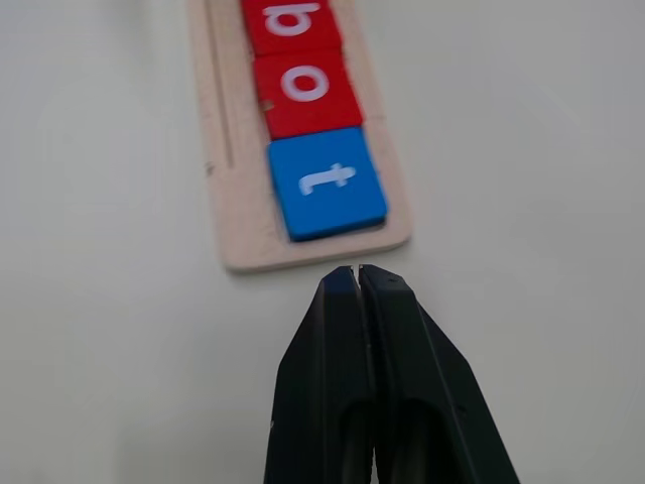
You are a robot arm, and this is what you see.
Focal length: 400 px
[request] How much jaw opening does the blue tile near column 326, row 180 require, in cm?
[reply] 3 centimetres
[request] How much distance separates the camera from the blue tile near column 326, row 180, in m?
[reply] 0.13 metres
